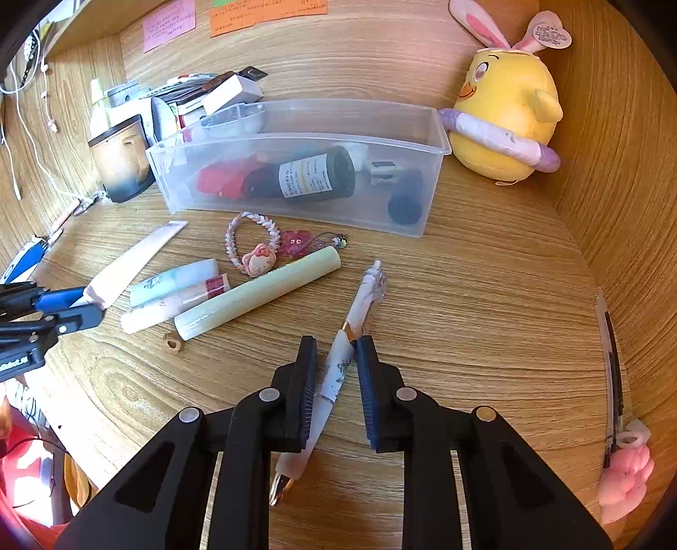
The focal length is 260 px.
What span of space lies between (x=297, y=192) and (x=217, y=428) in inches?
6.55

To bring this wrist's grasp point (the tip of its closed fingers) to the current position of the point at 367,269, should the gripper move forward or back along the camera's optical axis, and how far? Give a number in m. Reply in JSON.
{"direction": "forward", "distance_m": 0.040}

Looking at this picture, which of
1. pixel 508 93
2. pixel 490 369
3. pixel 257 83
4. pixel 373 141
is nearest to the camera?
pixel 490 369

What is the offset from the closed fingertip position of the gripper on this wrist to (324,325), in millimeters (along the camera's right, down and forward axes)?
(-6, -12, 13)

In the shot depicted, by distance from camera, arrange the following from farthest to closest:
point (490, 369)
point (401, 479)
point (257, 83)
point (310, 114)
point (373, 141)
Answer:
point (257, 83)
point (310, 114)
point (373, 141)
point (490, 369)
point (401, 479)

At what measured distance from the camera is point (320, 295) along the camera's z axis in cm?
15.7

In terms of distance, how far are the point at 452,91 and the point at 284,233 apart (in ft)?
1.11

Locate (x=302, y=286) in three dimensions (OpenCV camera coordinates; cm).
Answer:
(-1.9, 0.3, 16.1)

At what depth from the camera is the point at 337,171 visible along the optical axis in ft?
0.54

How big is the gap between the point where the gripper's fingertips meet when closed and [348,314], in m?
0.02

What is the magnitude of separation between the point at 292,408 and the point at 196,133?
0.29m

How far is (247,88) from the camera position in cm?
30.0

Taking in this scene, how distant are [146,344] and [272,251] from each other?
10.7cm

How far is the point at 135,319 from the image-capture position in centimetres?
13.1

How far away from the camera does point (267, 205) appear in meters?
0.21

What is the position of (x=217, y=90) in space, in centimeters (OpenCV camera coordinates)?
(-17.4, -28.6, 28.6)

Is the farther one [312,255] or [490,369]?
[312,255]

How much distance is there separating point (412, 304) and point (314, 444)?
3.70 inches

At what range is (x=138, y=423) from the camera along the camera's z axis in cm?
9.8

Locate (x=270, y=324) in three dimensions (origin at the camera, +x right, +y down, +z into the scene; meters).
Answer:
(-0.036, 0.024, 0.143)

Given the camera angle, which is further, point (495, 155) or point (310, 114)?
point (310, 114)

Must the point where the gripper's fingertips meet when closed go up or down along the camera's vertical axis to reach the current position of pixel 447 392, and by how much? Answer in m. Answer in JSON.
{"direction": "down", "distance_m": 0.018}

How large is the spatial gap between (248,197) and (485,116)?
24.0 centimetres

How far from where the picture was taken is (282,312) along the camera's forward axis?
149 mm

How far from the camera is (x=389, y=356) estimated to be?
128 mm

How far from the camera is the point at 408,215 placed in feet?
0.58

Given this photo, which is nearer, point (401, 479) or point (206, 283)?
point (401, 479)
